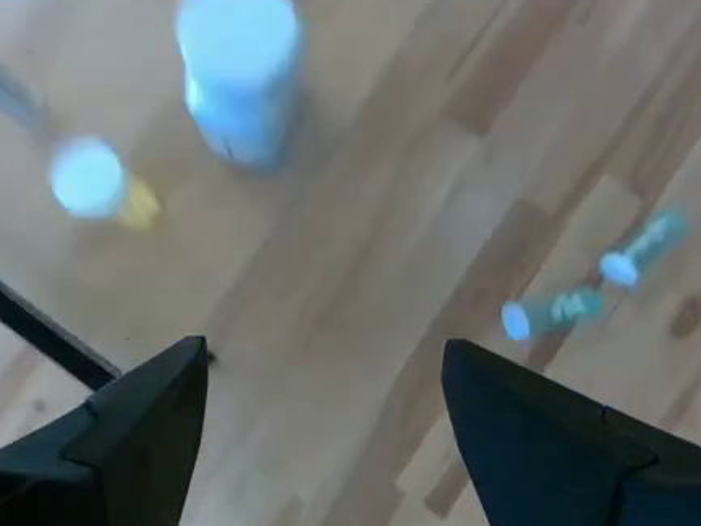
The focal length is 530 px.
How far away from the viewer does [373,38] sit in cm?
40.7

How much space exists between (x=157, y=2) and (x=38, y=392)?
31.4 cm

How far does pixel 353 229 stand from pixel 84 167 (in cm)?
23.7

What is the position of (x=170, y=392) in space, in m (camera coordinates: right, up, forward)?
(-0.027, -0.020, 0.077)

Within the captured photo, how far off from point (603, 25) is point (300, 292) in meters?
0.305

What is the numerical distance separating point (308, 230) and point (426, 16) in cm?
18.7

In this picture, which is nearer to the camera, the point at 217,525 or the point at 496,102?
the point at 217,525

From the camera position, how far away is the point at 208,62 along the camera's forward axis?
0.164m

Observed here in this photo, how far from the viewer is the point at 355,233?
0.395 meters

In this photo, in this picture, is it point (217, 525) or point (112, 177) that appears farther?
point (217, 525)

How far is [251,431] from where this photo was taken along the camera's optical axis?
0.378m

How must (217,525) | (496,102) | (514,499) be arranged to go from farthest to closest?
(496,102) > (217,525) > (514,499)

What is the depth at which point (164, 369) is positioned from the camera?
84 mm

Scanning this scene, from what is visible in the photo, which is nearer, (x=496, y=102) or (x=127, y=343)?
(x=127, y=343)

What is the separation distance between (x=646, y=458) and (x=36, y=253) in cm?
41.4

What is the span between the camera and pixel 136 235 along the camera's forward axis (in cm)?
38.2

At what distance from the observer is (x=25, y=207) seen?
1.232 feet

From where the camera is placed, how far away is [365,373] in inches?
15.26

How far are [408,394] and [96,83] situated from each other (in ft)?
1.098

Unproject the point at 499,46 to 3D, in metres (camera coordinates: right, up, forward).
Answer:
(0.111, 0.164, 0.414)

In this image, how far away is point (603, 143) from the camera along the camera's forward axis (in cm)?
41.4

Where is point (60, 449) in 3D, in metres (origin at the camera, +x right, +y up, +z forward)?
(-0.034, -0.022, 0.057)

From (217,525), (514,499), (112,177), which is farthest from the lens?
(217,525)
